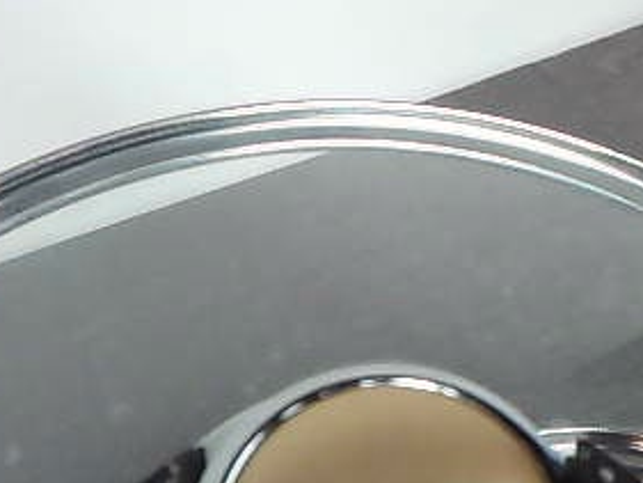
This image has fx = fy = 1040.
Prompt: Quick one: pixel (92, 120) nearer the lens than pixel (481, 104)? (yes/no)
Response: Yes

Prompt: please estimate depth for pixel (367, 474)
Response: Approx. 11.1 cm

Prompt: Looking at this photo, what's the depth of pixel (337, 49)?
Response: Approx. 78.9 cm

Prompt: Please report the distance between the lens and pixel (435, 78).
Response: Approx. 83.9 cm

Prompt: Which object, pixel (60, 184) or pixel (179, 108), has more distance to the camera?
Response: Pixel (179, 108)

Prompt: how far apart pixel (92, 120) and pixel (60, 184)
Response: Approx. 56.8 cm

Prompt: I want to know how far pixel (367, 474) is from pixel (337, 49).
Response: Approx. 69.9 cm

